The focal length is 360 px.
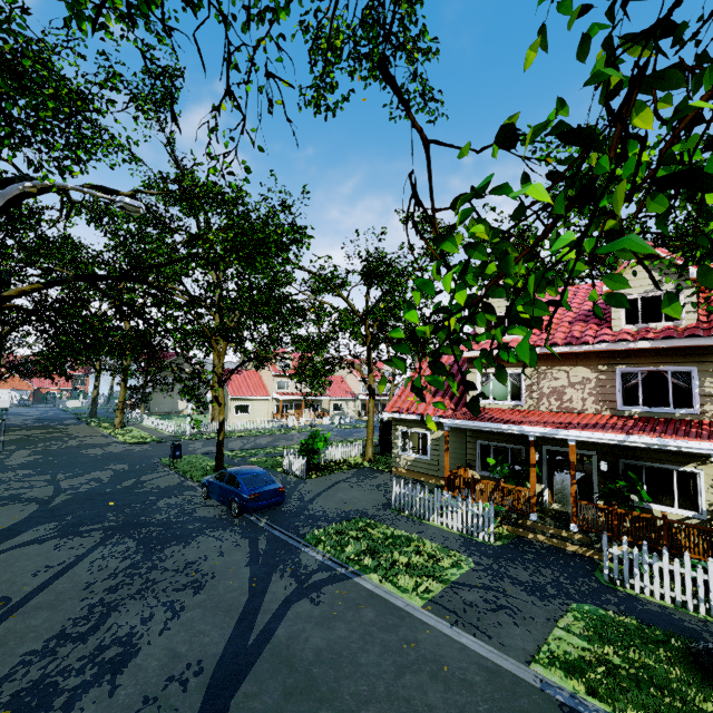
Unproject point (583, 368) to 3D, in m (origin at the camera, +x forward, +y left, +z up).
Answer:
(12.75, -8.11, -0.42)

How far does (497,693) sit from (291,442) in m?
26.4

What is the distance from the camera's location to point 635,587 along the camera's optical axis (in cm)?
848

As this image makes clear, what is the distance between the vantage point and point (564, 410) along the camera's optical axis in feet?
42.9

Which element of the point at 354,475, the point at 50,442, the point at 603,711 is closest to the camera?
the point at 603,711

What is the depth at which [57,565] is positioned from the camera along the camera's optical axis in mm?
9148

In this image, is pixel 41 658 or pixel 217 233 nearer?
pixel 41 658

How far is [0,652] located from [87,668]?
1.79 metres

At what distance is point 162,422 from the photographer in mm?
35750

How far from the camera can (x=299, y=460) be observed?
18.5 meters

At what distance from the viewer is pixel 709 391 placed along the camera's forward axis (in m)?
10.4

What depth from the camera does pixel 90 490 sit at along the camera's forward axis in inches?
609

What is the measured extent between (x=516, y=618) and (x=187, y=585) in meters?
7.38

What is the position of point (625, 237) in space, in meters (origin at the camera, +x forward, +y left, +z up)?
(0.98, -0.74, 0.33)

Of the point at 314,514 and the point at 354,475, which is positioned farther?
the point at 354,475

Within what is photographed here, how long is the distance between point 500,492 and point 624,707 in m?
7.34

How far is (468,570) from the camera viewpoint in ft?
30.5

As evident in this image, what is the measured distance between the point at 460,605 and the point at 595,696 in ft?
8.92

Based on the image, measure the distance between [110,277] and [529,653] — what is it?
12.7 m

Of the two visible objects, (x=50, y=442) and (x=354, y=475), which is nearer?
(x=354, y=475)

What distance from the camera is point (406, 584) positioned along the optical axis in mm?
8648

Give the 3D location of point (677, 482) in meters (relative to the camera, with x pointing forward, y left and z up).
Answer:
(15.77, -14.21, -5.59)

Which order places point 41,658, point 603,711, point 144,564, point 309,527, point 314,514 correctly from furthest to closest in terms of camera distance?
point 314,514, point 309,527, point 144,564, point 41,658, point 603,711
